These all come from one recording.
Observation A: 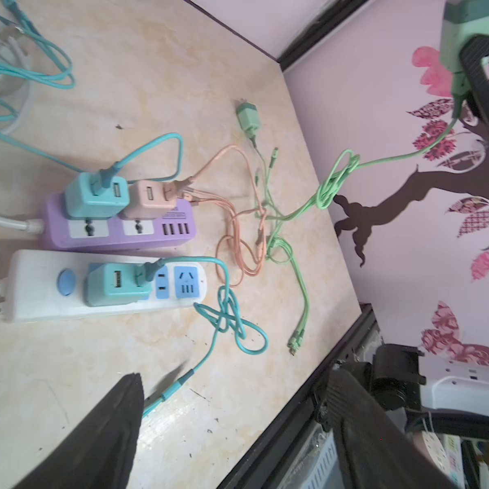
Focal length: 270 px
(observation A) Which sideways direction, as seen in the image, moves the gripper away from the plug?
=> right
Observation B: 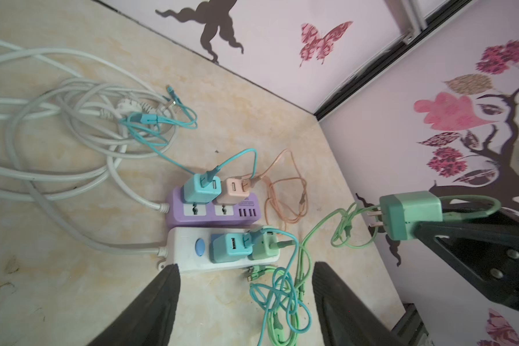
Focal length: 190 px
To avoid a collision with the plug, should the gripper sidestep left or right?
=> left
